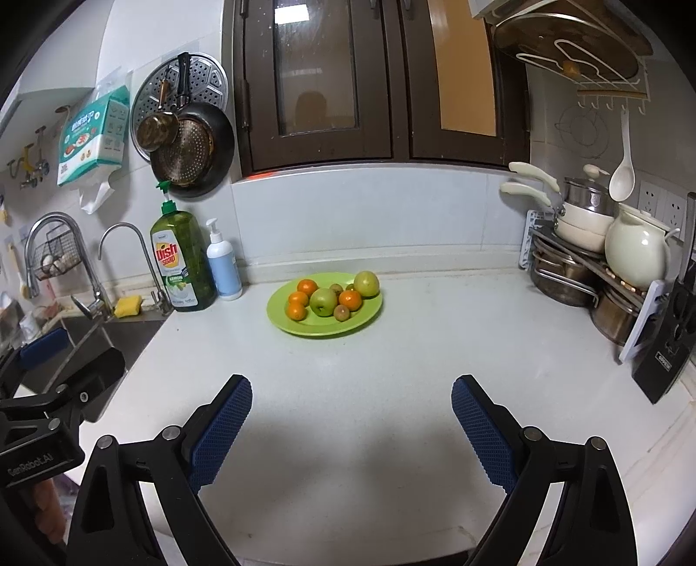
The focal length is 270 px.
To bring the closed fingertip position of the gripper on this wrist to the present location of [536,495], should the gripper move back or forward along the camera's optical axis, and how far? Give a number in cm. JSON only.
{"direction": "back", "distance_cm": 8.7}

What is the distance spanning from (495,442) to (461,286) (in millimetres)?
547

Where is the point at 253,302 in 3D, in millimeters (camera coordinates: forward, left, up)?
(564, 215, -6)

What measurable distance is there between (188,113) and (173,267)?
1.108ft

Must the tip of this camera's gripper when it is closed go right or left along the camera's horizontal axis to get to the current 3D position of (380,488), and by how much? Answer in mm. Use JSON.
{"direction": "right", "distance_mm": 29}

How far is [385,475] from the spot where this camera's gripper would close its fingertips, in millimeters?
189

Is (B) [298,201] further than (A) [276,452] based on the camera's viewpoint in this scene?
Yes

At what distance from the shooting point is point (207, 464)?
0.07 m

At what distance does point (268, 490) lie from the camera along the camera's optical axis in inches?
8.82

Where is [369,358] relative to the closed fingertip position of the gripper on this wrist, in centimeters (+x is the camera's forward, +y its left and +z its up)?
(27.1, -2.6, -5.3)

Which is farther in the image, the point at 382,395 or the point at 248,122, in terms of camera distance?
the point at 248,122

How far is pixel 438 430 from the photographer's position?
11.08 inches

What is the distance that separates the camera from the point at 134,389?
0.34 metres

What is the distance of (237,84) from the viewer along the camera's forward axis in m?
0.43

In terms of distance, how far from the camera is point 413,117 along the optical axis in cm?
51.8

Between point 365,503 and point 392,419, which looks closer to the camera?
point 365,503

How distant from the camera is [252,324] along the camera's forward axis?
49.3 centimetres

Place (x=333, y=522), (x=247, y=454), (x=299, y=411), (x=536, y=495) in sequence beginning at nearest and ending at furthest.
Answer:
(x=536, y=495), (x=333, y=522), (x=247, y=454), (x=299, y=411)

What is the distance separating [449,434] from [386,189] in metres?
0.49

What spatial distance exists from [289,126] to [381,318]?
497 millimetres

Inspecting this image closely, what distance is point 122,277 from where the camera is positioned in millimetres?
622

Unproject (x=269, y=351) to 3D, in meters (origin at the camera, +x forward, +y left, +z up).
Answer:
(0.424, 0.136, -0.085)

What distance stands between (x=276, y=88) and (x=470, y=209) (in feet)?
1.81

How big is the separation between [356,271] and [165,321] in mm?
498

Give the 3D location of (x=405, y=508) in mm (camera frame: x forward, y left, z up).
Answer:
(203, -53, -206)

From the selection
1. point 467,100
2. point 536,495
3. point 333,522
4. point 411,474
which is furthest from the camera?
point 467,100

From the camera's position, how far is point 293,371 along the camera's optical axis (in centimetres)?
38.3
